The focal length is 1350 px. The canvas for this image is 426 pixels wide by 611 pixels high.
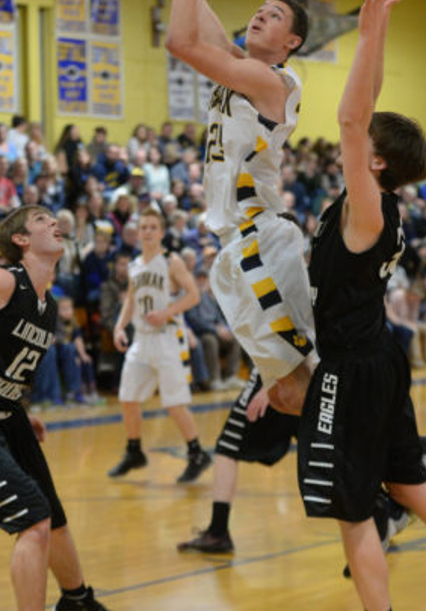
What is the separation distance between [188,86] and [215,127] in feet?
51.1

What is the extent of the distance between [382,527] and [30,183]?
407 inches

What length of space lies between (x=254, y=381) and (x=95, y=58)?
13.2 meters

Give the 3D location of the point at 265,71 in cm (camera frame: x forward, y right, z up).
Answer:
(460, 18, 80)

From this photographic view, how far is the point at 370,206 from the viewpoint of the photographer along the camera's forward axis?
14.0 feet

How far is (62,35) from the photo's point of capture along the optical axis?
61.1 feet

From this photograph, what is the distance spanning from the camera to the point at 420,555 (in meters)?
6.36

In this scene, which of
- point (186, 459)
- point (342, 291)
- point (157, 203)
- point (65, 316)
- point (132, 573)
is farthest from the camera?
point (157, 203)

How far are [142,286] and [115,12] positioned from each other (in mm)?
10991

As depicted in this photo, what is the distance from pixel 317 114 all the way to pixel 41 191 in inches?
330

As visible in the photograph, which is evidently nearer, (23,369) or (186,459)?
(23,369)

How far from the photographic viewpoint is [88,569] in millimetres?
6173

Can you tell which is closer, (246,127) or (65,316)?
(246,127)

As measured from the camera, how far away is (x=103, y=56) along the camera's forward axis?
19.2m

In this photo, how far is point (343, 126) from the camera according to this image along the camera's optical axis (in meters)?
4.20

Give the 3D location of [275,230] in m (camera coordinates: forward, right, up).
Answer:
(4.75, 0.22, 0.26)

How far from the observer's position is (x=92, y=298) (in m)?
13.8

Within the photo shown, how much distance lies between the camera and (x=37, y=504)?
463 cm

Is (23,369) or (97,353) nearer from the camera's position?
(23,369)

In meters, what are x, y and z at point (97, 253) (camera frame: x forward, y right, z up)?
(13.91, -1.19, 0.54)

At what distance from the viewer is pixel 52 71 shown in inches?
726

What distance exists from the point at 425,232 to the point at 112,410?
7939 millimetres

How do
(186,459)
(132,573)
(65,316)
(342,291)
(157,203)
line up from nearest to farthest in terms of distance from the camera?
(342,291)
(132,573)
(186,459)
(65,316)
(157,203)
